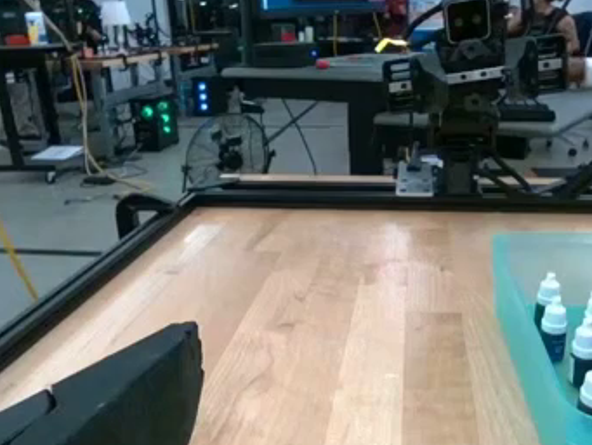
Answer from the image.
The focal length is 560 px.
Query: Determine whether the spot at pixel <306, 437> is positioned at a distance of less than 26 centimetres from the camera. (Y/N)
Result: N
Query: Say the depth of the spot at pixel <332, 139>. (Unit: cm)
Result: 365.9 centimetres
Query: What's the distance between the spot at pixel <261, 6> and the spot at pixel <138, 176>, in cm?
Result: 328.8 centimetres
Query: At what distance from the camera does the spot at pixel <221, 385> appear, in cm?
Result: 41.3 centimetres
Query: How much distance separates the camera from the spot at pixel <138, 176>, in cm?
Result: 433.2 centimetres
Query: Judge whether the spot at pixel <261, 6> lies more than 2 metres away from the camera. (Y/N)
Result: N
